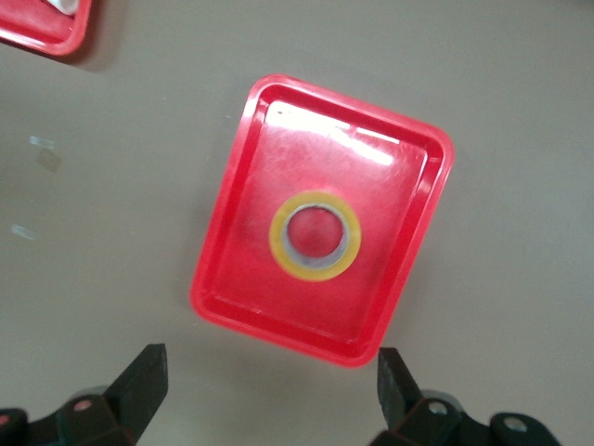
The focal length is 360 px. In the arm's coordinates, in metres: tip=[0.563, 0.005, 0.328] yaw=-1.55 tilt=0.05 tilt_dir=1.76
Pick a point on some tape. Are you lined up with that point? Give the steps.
Tape: pixel (278, 236)
Where the gripper would land: (300, 238)
Offset right in the picture ≈ -0.028 m
Offset up in the picture ≈ 0.006 m
Picture right, in the arm's axes = (cos(yaw), sin(yaw)) = (cos(-1.55), sin(-1.55)) = (0.021, -1.000)
Picture up, in the arm's axes = (-sin(yaw), cos(yaw)) = (1.000, 0.021)
Move = offset right × picture right + offset up × picture up = -0.028 × (0.021, -1.000) + 0.006 × (1.000, 0.021) = (0.005, 0.028) m
Goal = tip + move = (0.563, 0.005) + (0.005, 0.028) = (0.568, 0.033) m
Length of the move = √(0.005² + 0.028²) = 0.028 m
Lined up (within 0.02 m)? 0.028 ≥ 0.02, so no
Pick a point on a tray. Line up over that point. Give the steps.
Tray: pixel (269, 317)
Where the gripper would land: (300, 238)
Offset right in the picture ≈ -0.045 m
Offset up in the picture ≈ -0.112 m
Picture right, in the arm's axes = (cos(yaw), sin(yaw)) = (cos(-1.55), sin(-1.55)) = (0.021, -1.000)
Picture up, in the arm's axes = (-sin(yaw), cos(yaw)) = (1.000, 0.021)
Move = offset right × picture right + offset up × picture up = -0.045 × (0.021, -1.000) + (-0.112) × (1.000, 0.021) = (-0.113, 0.043) m
Goal = tip + move = (0.563, 0.005) + (-0.113, 0.043) = (0.450, 0.048) m
Length of the move = √((-0.113)² + 0.043²) = 0.121 m
Lined up before the move (within 0.02 m)? 0.121 ≥ 0.02, so no
